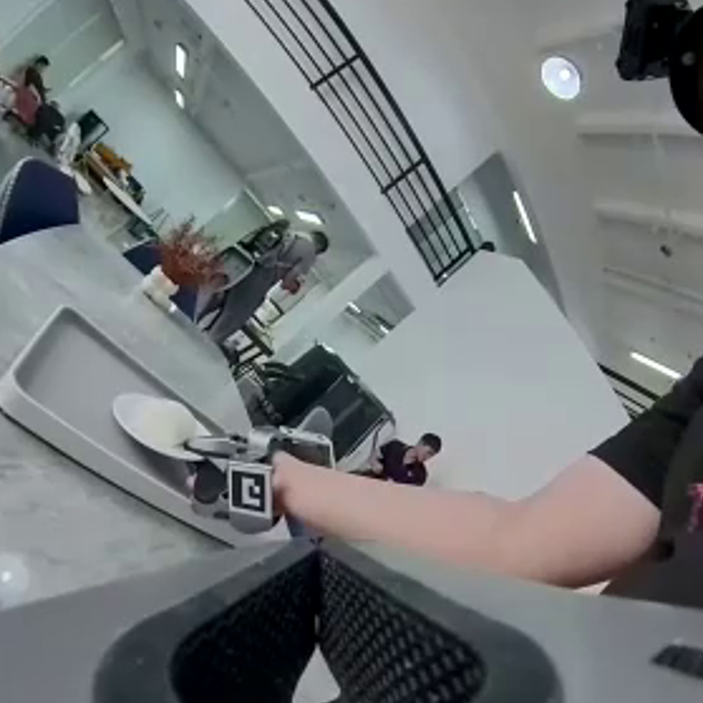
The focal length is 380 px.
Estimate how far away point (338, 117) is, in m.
4.024
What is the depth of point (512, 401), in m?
3.099
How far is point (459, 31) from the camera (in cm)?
377.5
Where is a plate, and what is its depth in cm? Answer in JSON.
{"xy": [162, 424], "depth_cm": 48.4}
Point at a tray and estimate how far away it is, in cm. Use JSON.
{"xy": [61, 386], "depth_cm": 41.8}
